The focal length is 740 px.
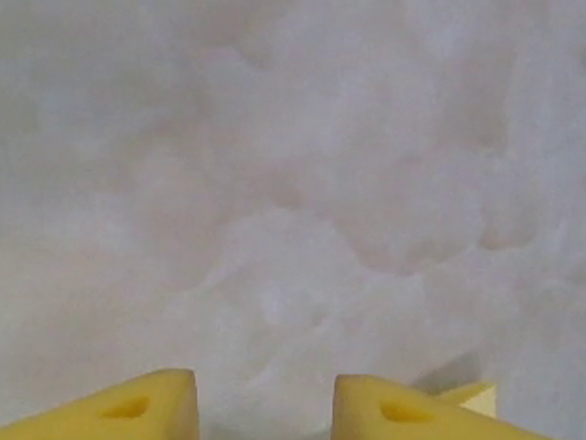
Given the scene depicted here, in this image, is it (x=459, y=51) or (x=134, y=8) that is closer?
(x=134, y=8)

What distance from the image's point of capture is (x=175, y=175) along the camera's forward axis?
124 mm

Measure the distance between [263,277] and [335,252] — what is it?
16 millimetres

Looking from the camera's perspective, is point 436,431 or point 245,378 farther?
point 245,378

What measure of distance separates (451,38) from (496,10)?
1.4 centimetres

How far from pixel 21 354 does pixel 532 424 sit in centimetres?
13.7

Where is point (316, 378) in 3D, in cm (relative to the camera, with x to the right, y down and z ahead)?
(0.5, 3.2, 15.4)

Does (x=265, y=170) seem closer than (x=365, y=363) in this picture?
Yes

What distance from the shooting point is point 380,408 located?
0.271 feet

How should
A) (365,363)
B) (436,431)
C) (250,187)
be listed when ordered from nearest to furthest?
(436,431), (250,187), (365,363)

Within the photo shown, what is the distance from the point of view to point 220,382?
14.1 centimetres

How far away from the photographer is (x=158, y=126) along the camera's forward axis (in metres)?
0.12

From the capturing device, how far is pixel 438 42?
0.15m

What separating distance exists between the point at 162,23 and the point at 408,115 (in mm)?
56

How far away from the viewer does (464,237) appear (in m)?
0.17

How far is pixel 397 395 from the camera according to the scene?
0.282 feet

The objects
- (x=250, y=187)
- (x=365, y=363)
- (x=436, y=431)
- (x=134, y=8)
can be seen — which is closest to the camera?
(x=436, y=431)

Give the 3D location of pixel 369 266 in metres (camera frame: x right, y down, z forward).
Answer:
(0.015, 0.009, 0.154)

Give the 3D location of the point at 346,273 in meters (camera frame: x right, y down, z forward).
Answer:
(0.011, 0.010, 0.151)

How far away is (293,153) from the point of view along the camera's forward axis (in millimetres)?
136

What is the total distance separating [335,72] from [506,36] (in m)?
0.05

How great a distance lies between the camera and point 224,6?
12.0 cm
